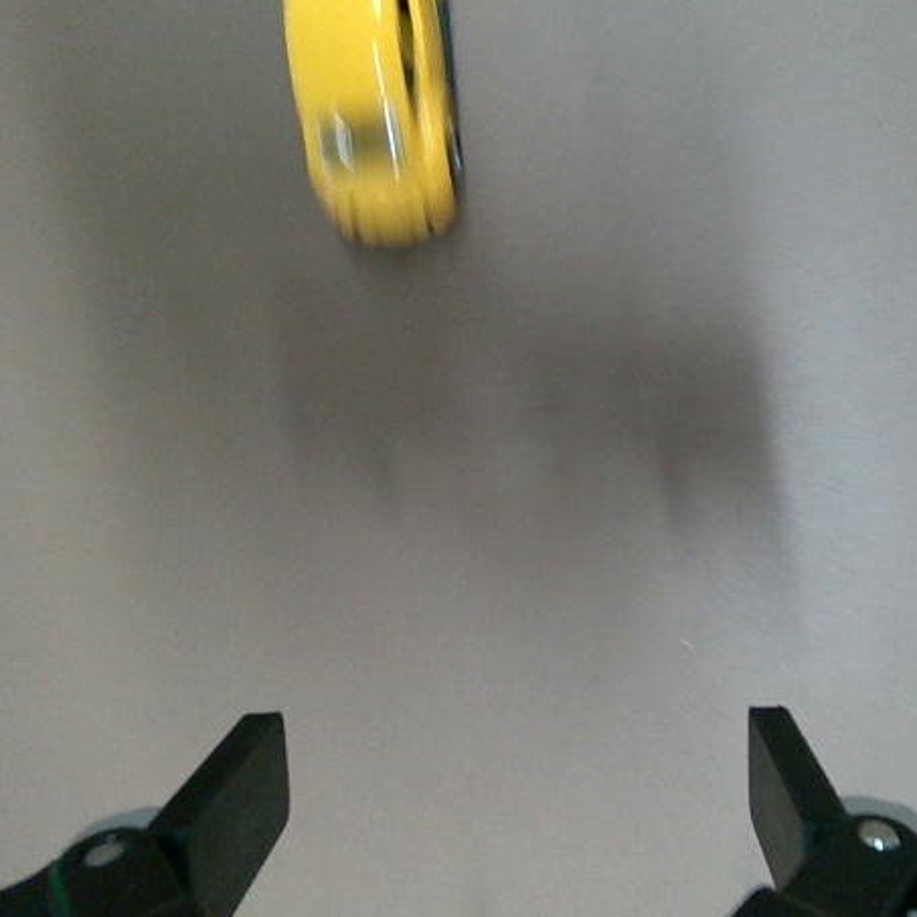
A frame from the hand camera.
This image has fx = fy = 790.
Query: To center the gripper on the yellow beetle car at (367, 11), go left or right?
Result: left
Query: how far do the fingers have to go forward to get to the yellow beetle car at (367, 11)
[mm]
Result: 82
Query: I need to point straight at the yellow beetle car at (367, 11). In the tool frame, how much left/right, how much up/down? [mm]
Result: left by 48, up by 174
